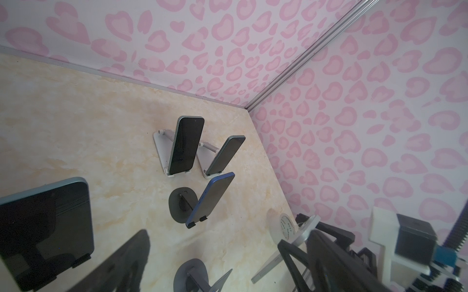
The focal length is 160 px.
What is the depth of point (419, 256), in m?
0.152
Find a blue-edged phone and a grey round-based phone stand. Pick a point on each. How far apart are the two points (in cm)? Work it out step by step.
Blue-edged phone: at (218, 185), depth ≈ 32.6 cm
Grey round-based phone stand: at (182, 197), depth ≈ 41.5 cm
Offset across the image ≈ 10.7 cm
Depth offset = 41.5 - 32.6 = 8.9 cm
Total distance = √(offset across the image² + depth offset²) = √(10.7² + 8.9²) = 13.9 cm
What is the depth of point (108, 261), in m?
0.069
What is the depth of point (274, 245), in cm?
56.8
